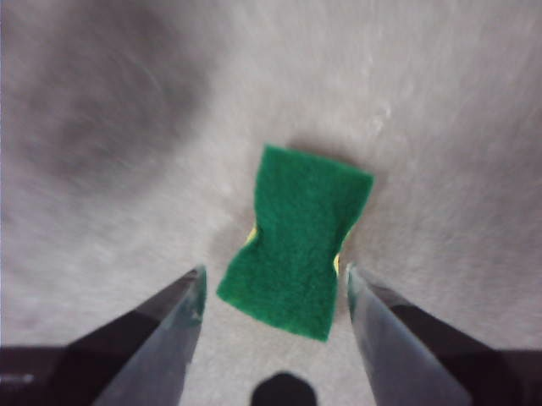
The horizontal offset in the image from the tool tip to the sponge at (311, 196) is twenty millimetres right.
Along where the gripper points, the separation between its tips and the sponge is ninety-two millimetres.
